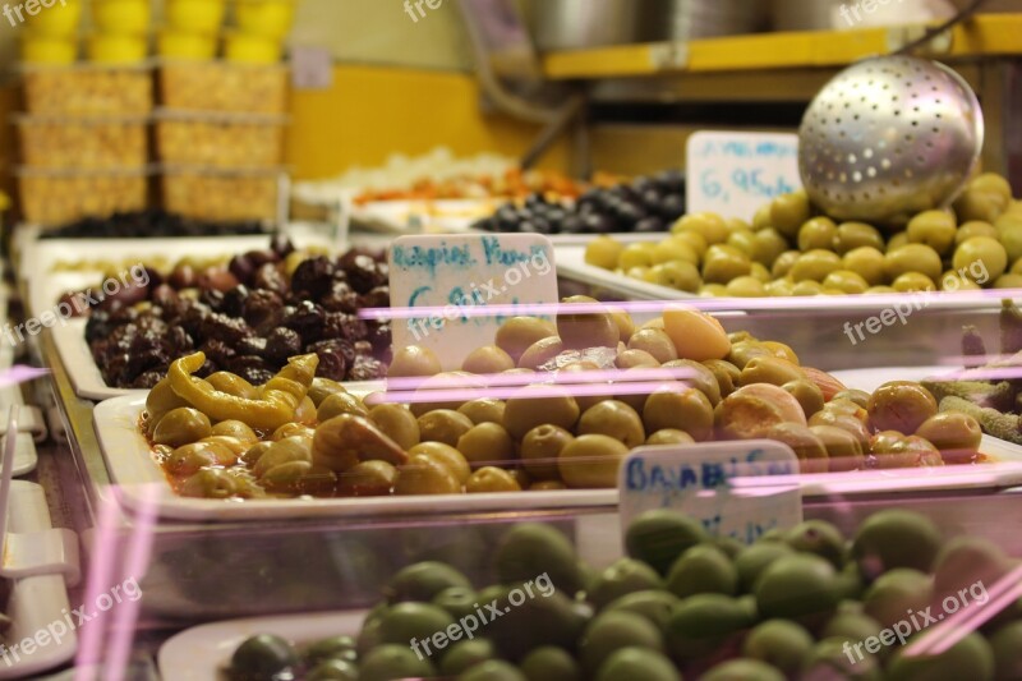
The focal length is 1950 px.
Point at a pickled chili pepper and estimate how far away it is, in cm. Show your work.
Position in the image: (245, 408)
Opposite edges: (170, 386), (305, 394)
Size in pixels = sqrt((305 - 170)**2 + (394 - 386)**2) = 135 px
Real size ~ 6.2 cm
Depth = focal length * real size / size in pixels = 1950 * 6.2 / 135 = 89.6 cm
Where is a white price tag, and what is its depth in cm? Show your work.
Position in the image: (716, 486)
Opposite edges: (618, 479), (800, 491)
Size in pixels = sqrt((800 - 618)**2 + (491 - 479)**2) = 182 px
Real size ~ 6.6 cm
Depth = focal length * real size / size in pixels = 1950 * 6.6 / 182 = 70.7 cm
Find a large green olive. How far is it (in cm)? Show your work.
Position in the image: (613, 422)
Opposite edges: (583, 414), (644, 431)
Size in pixels = sqrt((644 - 583)**2 + (431 - 414)**2) = 63 px
Real size ~ 2.6 cm
Depth = focal length * real size / size in pixels = 1950 * 2.6 / 63 = 80.5 cm
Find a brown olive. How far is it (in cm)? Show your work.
Position in the image: (539, 409)
Opposite edges: (503, 415), (578, 403)
Size in pixels = sqrt((578 - 503)**2 + (415 - 403)**2) = 76 px
Real size ~ 3.1 cm
Depth = focal length * real size / size in pixels = 1950 * 3.1 / 76 = 79.5 cm
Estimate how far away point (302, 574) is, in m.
0.722
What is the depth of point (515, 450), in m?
0.799
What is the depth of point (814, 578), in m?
0.660
